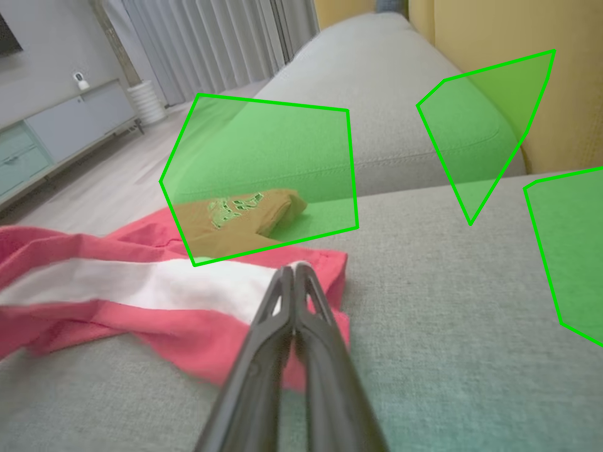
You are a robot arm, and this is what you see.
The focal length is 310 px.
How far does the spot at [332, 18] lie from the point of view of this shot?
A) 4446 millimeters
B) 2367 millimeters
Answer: B
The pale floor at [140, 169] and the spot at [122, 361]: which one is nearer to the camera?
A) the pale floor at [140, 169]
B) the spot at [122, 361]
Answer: B
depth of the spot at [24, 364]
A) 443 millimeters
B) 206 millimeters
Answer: B
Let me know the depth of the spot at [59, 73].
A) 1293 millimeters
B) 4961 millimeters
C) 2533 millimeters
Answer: C
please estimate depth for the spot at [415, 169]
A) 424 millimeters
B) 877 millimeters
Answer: A
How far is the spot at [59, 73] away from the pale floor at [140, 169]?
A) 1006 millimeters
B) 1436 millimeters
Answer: B
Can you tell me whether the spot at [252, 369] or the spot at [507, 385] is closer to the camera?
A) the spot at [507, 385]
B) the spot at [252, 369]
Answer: B
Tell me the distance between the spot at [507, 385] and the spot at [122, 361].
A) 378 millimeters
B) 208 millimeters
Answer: B
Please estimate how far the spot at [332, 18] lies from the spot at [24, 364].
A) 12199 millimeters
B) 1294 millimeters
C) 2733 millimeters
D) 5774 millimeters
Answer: C
